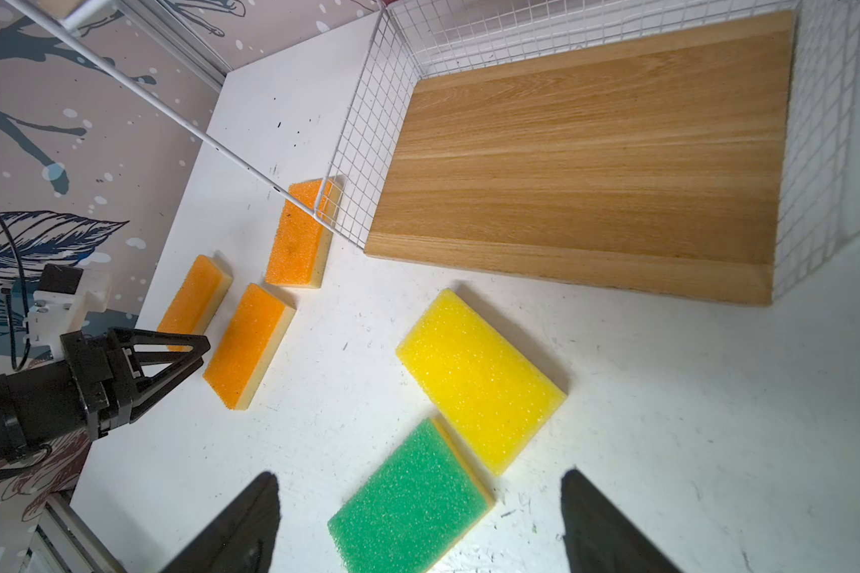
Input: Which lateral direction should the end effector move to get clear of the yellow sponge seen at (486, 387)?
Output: Left.
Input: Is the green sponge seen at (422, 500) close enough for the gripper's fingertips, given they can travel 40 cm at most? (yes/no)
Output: Yes.
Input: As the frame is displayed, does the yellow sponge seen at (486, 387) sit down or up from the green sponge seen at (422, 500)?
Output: Up.
